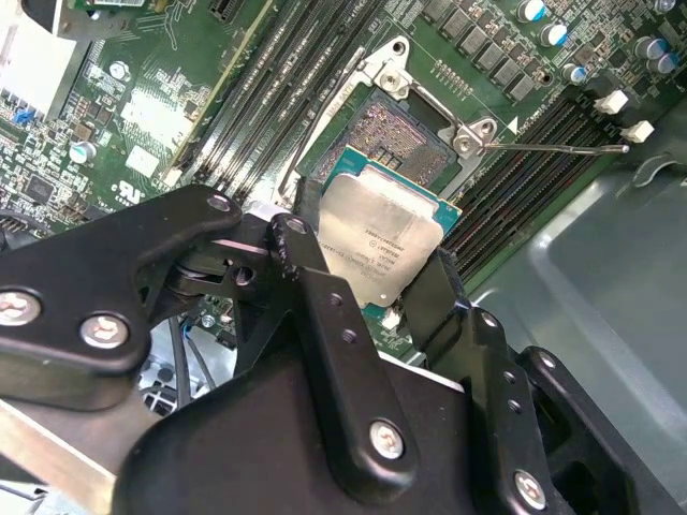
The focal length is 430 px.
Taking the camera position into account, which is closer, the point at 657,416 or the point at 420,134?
the point at 657,416

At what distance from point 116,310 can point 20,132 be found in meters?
0.197

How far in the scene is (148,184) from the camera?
217mm

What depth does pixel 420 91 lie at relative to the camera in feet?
0.632

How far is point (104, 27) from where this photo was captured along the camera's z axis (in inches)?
5.80

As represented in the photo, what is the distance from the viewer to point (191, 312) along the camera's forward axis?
0.254 meters

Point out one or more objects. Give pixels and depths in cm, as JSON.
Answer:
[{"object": "socket", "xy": [406, 138], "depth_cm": 20.4}, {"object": "thin lever", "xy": [559, 148], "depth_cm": 20.2}]

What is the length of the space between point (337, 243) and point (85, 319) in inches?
3.55

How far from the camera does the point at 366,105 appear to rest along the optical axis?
7.75 inches

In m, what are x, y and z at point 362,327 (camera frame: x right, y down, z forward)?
(0.004, 0.014, 0.082)

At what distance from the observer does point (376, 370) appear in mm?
73

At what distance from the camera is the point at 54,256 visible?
0.220ft

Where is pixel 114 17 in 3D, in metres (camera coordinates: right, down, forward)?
(-0.080, -0.084, 0.147)

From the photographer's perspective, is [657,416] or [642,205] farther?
[642,205]

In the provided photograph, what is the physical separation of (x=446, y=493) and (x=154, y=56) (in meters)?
0.202

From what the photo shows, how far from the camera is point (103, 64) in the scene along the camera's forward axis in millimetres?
189

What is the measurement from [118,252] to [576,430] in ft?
0.341

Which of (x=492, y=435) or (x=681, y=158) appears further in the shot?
(x=681, y=158)
